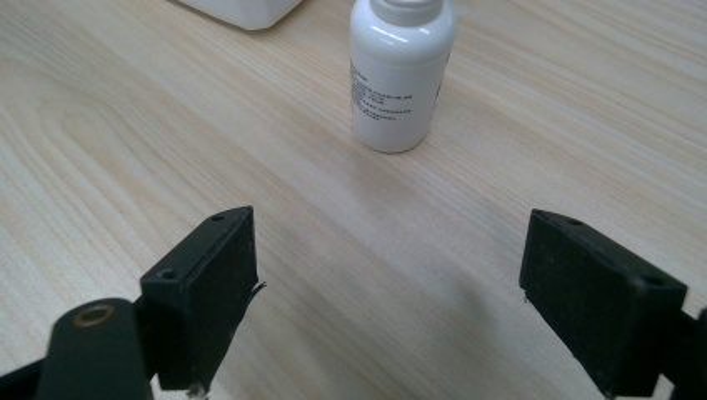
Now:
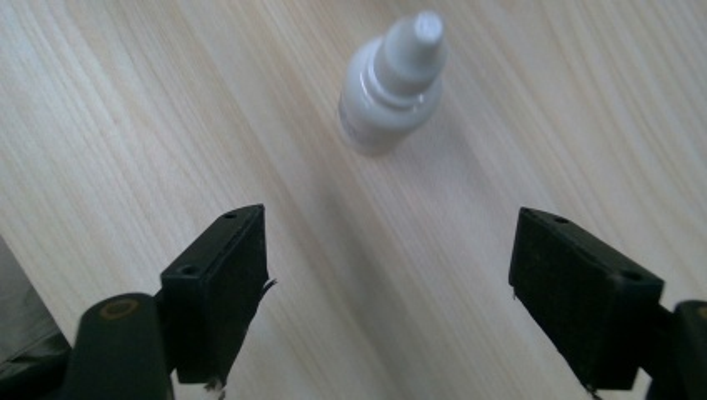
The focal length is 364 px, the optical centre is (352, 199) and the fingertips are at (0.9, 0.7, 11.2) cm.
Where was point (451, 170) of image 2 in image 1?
[496, 138]
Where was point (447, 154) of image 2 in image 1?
[483, 126]
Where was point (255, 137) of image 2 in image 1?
[275, 175]
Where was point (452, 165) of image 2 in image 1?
[495, 133]
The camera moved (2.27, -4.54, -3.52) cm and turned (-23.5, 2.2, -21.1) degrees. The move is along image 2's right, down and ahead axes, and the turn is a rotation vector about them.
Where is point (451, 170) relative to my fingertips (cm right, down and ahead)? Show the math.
In image 1: (496, 138)
Lens distortion: small
Without the rotation = (496, 138) rotated by (23.5, -2.2, 21.1) degrees = (541, 35)
Shift in y = 35 − 170 = -135 px
Pixels from centre = 35 − 199 = -164 px
Depth = (focal length × move down − pixels from centre × move ahead) / shift = (364 × (-4.54) − (-164) × (-3.52)) / (-135) = (-1652.56 − 577.28) / (-135) = -2229.84 / (-135) = 16.5 cm
Right of the camera = (x − centre x) × depth / focal length = (451 − 352) × 16.5 / 364 = 4.5 cm
Down from the camera = (y − centre y) × depth / focal length = (170 − 199) × 16.5 / 364 = -1.3 cm
Offset = (right, down, depth) − fingertips = (4.5, -1.3, 16.5) − (0.9, 0.7, 11.2) = (3.6, -2.0, 5.3) cm
Between the fingers? no
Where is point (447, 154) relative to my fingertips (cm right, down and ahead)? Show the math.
In image 1: (483, 126)
Lens distortion: small
Without the rotation = (483, 126) rotated by (23.5, -2.2, 21.1) degrees = (536, 15)
Shift in y = 15 − 154 = -139 px
Pixels from centre = 15 − 199 = -184 px
Depth = (focal length × move down − pixels from centre × move ahead) / shift = (364 × (-4.54) − (-184) × (-3.52)) / (-139) = (-1652.56 − 647.68) / (-139) = -2300.24 / (-139) = 16.5 cm
Right of the camera = (x − centre x) × depth / focal length = (447 − 352) × 16.5 / 364 = 4.3 cm
Down from the camera = (y − centre y) × depth / focal length = (154 − 199) × 16.5 / 364 = -2.0 cm
Offset = (right, down, depth) − fingertips = (4.3, -2.0, 16.5) − (0.9, 0.7, 11.2) = (3.4, -2.7, 5.3) cm
Between the fingers? no
